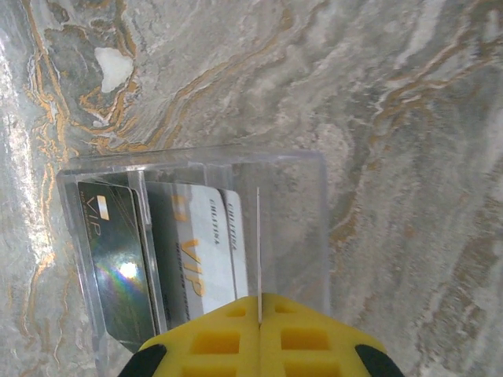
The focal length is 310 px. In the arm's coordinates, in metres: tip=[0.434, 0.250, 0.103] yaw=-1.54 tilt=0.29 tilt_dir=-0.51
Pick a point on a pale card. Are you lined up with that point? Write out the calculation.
Pale card: pixel (200, 271)
Spot straight below the gripper: (246, 271)
Error right in the picture ≈ -0.018 m
Error up in the picture ≈ -0.005 m
Picture right, in the arm's axes = (cos(yaw), sin(yaw)) = (cos(-1.54), sin(-1.54)) = (0.031, -1.000)
Picture up, in the arm's axes = (-sin(yaw), cos(yaw)) = (1.000, 0.031)
Move = error right × picture right + error up × picture up = -0.018 × (0.031, -1.000) + (-0.005) × (1.000, 0.031) = (-0.006, 0.018) m
Goal = tip + move = (0.434, 0.250) + (-0.006, 0.018) = (0.428, 0.268) m
Length of the move = √((-0.006)² + 0.018²) = 0.019 m
Lined up (within 0.02 m)? 0.019 < 0.02, so yes
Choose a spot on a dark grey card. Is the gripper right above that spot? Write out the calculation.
Dark grey card: pixel (118, 259)
Spot straight below the gripper: (246, 271)
Error right in the picture ≈ -0.055 m
Error up in the picture ≈ -0.004 m
Picture right, in the arm's axes = (cos(yaw), sin(yaw)) = (cos(-1.54), sin(-1.54)) = (0.031, -1.000)
Picture up, in the arm's axes = (-sin(yaw), cos(yaw)) = (1.000, 0.031)
Move = error right × picture right + error up × picture up = -0.055 × (0.031, -1.000) + (-0.004) × (1.000, 0.031) = (-0.006, 0.055) m
Goal = tip + move = (0.434, 0.250) + (-0.006, 0.055) = (0.428, 0.305) m
Length of the move = √((-0.006)² + 0.055²) = 0.055 m
Lined up (within 0.02 m)? 0.055 ≥ 0.02, so no
